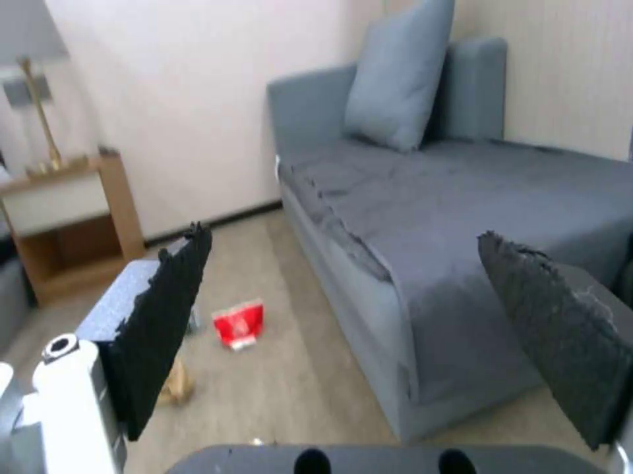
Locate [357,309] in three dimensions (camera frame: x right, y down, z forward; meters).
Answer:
(0.088, 0.120, 0.712)

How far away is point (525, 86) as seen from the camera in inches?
43.87

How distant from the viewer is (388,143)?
1326 mm

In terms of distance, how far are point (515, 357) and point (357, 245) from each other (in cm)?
35.0

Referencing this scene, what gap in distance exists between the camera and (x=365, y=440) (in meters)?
0.716

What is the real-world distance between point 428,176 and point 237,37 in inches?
50.08

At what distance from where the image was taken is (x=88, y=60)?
157.7 centimetres

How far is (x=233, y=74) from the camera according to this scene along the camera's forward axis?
5.813 feet

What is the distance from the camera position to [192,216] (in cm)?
187.8

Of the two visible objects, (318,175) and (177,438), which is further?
(318,175)

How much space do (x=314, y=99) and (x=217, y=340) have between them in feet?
3.671

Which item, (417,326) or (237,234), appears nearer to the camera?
(417,326)

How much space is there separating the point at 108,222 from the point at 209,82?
78.2cm

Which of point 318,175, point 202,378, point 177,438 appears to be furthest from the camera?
point 318,175

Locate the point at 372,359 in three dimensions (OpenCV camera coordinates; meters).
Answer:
(0.129, 0.215, 0.751)

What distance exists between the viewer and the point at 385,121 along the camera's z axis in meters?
1.325

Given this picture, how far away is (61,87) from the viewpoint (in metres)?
1.573

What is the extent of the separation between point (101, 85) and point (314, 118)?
1098 millimetres

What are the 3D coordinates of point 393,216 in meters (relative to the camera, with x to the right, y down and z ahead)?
(0.189, -0.038, 0.789)

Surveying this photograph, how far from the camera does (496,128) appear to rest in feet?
3.972

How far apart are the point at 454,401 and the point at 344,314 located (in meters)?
0.335

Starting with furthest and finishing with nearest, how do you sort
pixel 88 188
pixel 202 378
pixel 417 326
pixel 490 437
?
pixel 88 188
pixel 202 378
pixel 490 437
pixel 417 326

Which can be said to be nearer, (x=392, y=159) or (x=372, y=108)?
(x=392, y=159)
